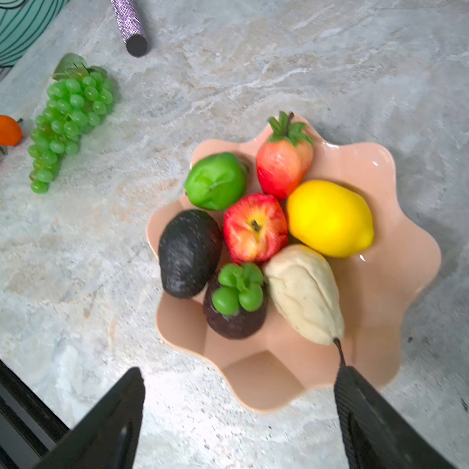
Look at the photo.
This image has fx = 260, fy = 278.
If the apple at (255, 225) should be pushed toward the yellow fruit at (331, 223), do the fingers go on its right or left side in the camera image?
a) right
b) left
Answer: b
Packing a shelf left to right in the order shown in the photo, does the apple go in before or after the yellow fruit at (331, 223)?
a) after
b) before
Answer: b
